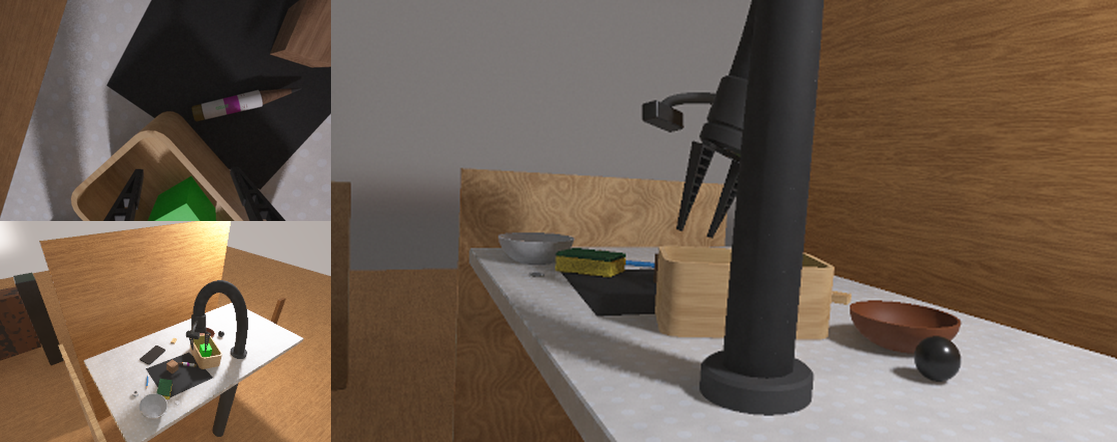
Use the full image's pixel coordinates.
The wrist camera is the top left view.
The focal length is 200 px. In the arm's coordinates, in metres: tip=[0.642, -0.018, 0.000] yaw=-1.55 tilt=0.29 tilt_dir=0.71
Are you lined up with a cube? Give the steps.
Cube: pixel (184, 219)
Where the gripper would land: (189, 161)
Gap right in the picture ≈ -0.008 m
Gap up in the picture ≈ -0.073 m
Picture right, in the arm's axes = (cos(yaw), sin(yaw)) = (cos(-1.55), sin(-1.55)) = (0.021, -1.000)
Picture up, in the arm's axes = (-sin(yaw), cos(yaw)) = (1.000, 0.021)
Move = gap right · picture right + gap up · picture up = -0.008 · (0.021, -1.000) + (-0.073) · (1.000, 0.021) = (-0.073, 0.006) m
Target = tip + move = (0.642, -0.018) + (-0.073, 0.006) = (0.569, -0.012) m
Distance to move = √((-0.073)² + 0.006²) = 0.073 m
Lined up (within 0.02 m)? 0.073 ≥ 0.02, so no
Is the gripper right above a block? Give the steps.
Block: pixel (317, 31)
Where the gripper would land: (189, 161)
Gap right in the picture ≈ 0.095 m
Gap up in the picture ≈ 0.099 m
Picture right, in the arm's axes = (cos(yaw), sin(yaw)) = (cos(-1.55), sin(-1.55)) = (0.021, -1.000)
Picture up, in the arm's axes = (-sin(yaw), cos(yaw)) = (1.000, 0.021)
Move = gap right · picture right + gap up · picture up = 0.095 · (0.021, -1.000) + 0.099 · (1.000, 0.021) = (0.101, -0.093) m
Target = tip + move = (0.642, -0.018) + (0.101, -0.093) = (0.743, -0.111) m
Distance to move = √(0.101² + (-0.093)²) = 0.137 m
Lined up (within 0.02 m)? 0.137 ≥ 0.02, so no
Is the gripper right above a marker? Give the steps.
Marker: pixel (238, 103)
Where the gripper would land: (189, 161)
Gap right in the picture ≈ 0.043 m
Gap up in the picture ≈ 0.038 m
Picture right, in the arm's axes = (cos(yaw), sin(yaw)) = (cos(-1.55), sin(-1.55)) = (0.021, -1.000)
Picture up, in the arm's axes = (-sin(yaw), cos(yaw)) = (1.000, 0.021)
Move = gap right · picture right + gap up · picture up = 0.043 · (0.021, -1.000) + 0.038 · (1.000, 0.021) = (0.039, -0.042) m
Target = tip + move = (0.642, -0.018) + (0.039, -0.042) = (0.681, -0.060) m
Distance to move = √(0.039² + (-0.042)²) = 0.057 m
Lined up (within 0.02 m)? 0.057 ≥ 0.02, so no
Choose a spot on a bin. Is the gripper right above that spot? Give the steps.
Bin: pixel (163, 179)
Where the gripper would land: (189, 161)
Gap right in the picture ≈ -0.039 m
Gap up in the picture ≈ -0.062 m
Picture right, in the arm's axes = (cos(yaw), sin(yaw)) = (cos(-1.55), sin(-1.55)) = (0.021, -1.000)
Picture up, in the arm's axes = (-sin(yaw), cos(yaw)) = (1.000, 0.021)
Move = gap right · picture right + gap up · picture up = -0.039 · (0.021, -1.000) + (-0.062) · (1.000, 0.021) = (-0.063, 0.038) m
Target = tip + move = (0.642, -0.018) + (-0.063, 0.038) = (0.579, 0.020) m
Distance to move = √((-0.063)² + 0.038²) = 0.074 m
Lined up (within 0.02 m)? 0.074 ≥ 0.02, so no
